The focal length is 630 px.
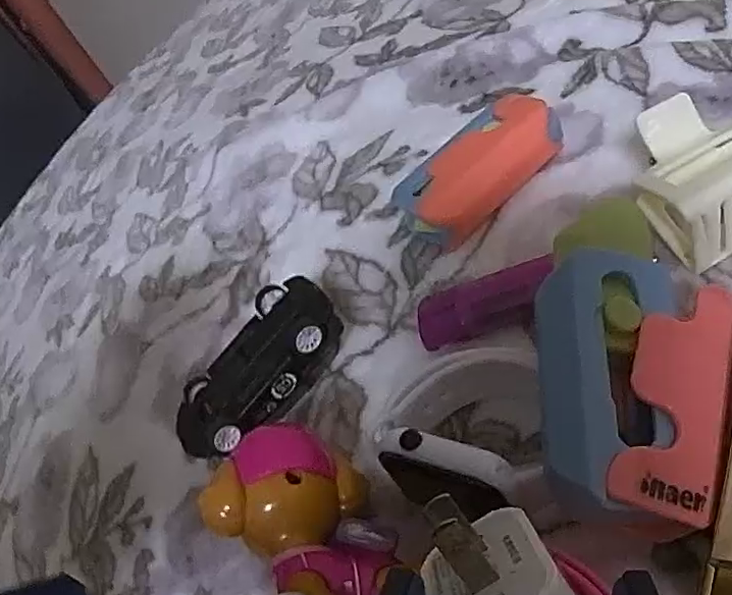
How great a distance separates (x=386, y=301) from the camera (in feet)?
0.782

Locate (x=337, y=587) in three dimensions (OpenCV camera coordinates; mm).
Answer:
(-10, 74, 150)

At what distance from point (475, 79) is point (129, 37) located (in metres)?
1.241

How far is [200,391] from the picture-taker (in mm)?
231

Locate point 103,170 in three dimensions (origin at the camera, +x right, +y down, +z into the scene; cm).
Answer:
(-24.1, -12.2, 53.0)

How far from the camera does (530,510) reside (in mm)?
148

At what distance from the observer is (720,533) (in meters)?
0.114

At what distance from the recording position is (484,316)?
0.657 ft

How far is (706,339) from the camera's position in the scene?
14.3cm

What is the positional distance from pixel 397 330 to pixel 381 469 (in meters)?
0.053

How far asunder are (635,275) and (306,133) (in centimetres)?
23.6

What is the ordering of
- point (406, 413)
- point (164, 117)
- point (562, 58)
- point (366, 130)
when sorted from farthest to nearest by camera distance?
point (164, 117) > point (366, 130) > point (562, 58) > point (406, 413)

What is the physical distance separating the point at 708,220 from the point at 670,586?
0.104m

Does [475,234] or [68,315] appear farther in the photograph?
[68,315]

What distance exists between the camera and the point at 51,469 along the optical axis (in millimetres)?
304

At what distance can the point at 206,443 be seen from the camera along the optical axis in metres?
0.213

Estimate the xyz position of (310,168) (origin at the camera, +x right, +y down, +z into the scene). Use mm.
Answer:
(-31, -68, 326)

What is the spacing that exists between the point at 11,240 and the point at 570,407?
2.135 feet

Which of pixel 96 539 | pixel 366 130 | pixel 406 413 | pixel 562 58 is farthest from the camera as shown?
pixel 366 130

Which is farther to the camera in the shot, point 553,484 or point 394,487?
point 394,487

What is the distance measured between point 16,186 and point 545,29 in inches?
55.93

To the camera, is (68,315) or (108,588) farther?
(68,315)

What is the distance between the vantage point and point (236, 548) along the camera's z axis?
0.679 feet
